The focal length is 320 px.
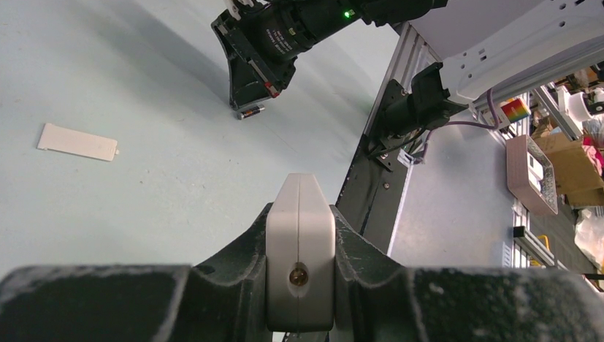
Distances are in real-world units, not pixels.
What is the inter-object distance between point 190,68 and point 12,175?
21.8cm

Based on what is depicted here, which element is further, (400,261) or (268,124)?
(400,261)

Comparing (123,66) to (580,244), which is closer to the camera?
(123,66)

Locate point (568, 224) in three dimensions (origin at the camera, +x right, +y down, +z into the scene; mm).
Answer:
(2695, 543, 3101)

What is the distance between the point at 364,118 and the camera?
1.876 feet

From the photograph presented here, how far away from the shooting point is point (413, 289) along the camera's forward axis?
1.49 inches

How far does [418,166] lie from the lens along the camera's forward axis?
0.619 meters

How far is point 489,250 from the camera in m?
0.685

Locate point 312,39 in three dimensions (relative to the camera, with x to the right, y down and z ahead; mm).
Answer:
(10, -133, 318)

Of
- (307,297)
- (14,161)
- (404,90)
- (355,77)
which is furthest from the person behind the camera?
(404,90)

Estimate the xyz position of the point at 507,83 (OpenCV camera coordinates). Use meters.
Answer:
(0.475, -0.201, 0.711)

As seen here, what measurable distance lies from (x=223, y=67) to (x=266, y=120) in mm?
93

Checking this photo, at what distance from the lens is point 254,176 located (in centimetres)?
41.7

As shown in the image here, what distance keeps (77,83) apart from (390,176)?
0.470 metres

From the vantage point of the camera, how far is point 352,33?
24.34 inches

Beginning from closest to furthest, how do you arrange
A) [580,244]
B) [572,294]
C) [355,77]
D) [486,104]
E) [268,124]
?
[572,294]
[268,124]
[355,77]
[486,104]
[580,244]

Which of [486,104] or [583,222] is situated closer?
[486,104]

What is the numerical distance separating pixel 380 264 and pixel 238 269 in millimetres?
35

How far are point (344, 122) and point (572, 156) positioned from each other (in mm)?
3096

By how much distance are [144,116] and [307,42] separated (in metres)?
0.202

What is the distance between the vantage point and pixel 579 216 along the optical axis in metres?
3.270

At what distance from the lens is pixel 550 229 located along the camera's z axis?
281.8 centimetres

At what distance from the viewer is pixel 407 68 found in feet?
2.281
